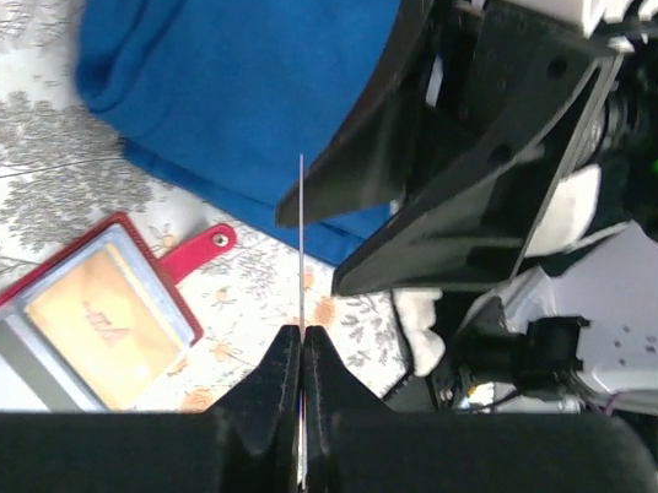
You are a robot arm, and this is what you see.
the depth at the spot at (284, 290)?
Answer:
433 mm
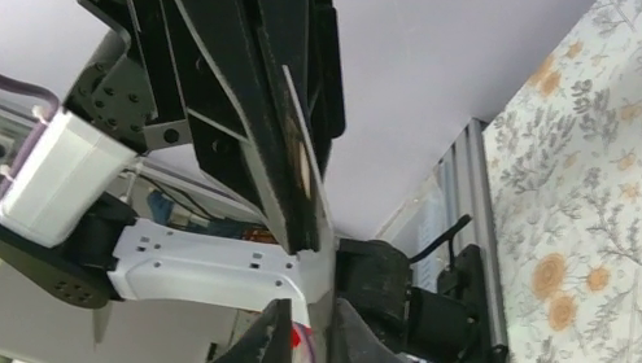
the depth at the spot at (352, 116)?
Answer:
736 mm
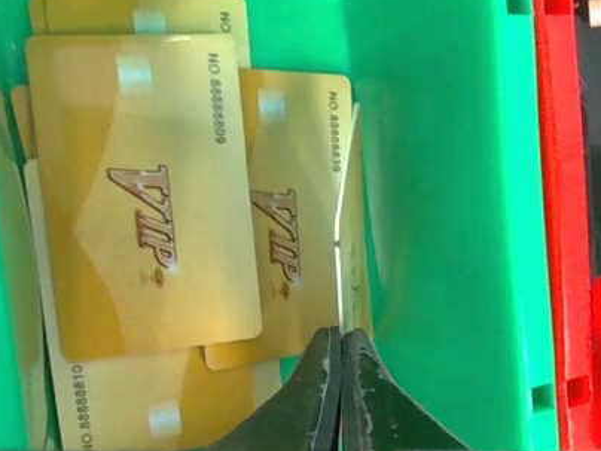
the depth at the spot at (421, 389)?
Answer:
182 mm
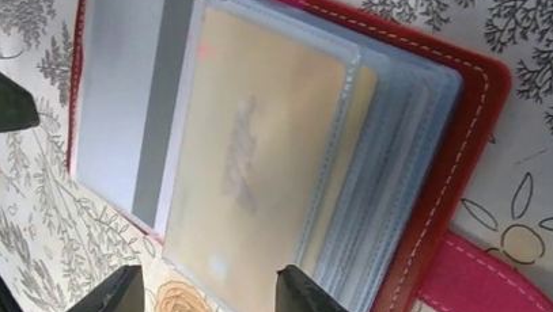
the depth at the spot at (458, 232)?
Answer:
149 mm
